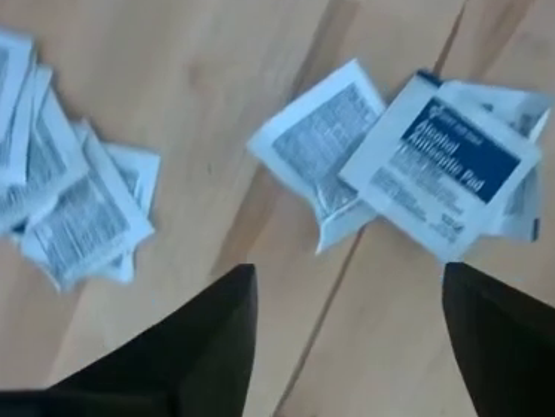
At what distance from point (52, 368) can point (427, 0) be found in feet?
0.652

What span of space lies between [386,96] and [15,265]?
0.157 metres

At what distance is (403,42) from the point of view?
0.168 metres

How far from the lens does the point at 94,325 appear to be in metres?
0.195

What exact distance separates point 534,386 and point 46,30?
0.197 meters

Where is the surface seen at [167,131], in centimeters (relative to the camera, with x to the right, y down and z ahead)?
(-4.0, -2.8, 18.4)

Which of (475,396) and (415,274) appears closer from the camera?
(475,396)

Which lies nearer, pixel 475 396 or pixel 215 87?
pixel 475 396

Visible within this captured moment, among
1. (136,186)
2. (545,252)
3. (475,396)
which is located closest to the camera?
(475,396)

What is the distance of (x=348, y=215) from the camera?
6.75 inches

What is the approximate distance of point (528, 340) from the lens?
70 millimetres

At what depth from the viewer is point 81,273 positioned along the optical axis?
18.9cm

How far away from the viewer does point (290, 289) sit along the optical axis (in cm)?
18.0

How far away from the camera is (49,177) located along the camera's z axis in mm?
184

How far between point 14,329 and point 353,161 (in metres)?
0.150

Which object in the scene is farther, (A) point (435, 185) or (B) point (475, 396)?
(A) point (435, 185)

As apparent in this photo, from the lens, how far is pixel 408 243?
17.2 cm

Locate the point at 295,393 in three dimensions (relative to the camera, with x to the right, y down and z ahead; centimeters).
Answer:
(0.7, 7.0, 18.3)

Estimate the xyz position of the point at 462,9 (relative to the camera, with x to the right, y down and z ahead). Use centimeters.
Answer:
(6.4, -6.9, 16.3)

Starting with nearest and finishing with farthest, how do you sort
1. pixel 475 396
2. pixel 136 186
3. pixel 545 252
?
1. pixel 475 396
2. pixel 545 252
3. pixel 136 186

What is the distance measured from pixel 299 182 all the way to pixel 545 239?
8.9cm

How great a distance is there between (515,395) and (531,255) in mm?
104

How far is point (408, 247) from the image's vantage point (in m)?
0.172
